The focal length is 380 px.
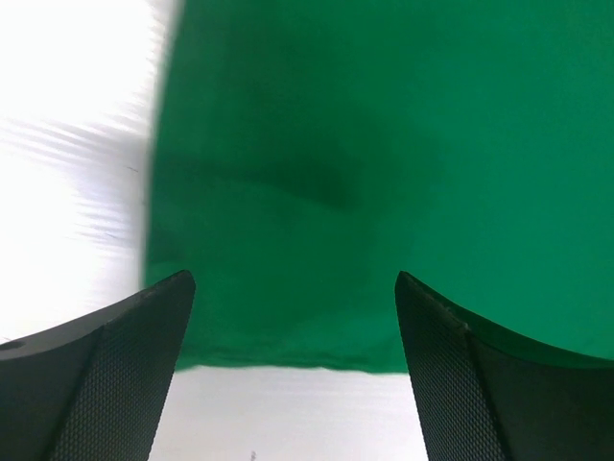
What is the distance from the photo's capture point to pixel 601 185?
0.204 m

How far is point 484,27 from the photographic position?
15.0 cm

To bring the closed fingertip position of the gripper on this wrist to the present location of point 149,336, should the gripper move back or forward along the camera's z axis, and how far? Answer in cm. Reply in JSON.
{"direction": "back", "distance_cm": 4.1}

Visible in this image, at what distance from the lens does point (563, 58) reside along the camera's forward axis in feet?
0.539

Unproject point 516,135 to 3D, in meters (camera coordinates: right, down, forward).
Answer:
(0.099, -0.046, 0.177)

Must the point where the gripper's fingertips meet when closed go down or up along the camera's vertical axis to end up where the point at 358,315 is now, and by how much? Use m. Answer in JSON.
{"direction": "down", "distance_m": 0.027}

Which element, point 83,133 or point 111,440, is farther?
point 83,133

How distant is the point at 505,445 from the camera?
7.0cm

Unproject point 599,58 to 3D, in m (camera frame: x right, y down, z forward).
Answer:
(0.132, -0.079, 0.168)

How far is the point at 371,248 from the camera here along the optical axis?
18.5 centimetres

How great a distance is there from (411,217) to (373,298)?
0.048m

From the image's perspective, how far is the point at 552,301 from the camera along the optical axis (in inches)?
9.40

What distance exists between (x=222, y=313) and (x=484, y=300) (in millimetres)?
151

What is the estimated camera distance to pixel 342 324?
0.664 ft

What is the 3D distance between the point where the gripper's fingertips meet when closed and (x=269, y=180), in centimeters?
4.1

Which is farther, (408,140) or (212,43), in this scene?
(408,140)

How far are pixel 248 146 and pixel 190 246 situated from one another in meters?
0.050

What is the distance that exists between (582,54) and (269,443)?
0.264 metres

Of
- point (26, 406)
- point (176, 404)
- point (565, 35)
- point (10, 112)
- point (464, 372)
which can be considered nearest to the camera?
point (26, 406)

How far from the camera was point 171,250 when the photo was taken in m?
0.159

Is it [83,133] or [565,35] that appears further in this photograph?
[565,35]

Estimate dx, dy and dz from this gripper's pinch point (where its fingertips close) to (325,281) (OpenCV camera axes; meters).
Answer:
(0.015, 0.007, 0.037)

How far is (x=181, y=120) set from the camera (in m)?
0.138

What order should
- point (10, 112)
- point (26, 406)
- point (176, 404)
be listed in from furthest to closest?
1. point (176, 404)
2. point (10, 112)
3. point (26, 406)

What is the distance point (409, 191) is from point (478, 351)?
109 millimetres

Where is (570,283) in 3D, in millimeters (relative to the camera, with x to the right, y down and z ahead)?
(166, 31, 236)

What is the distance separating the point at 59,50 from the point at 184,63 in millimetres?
39
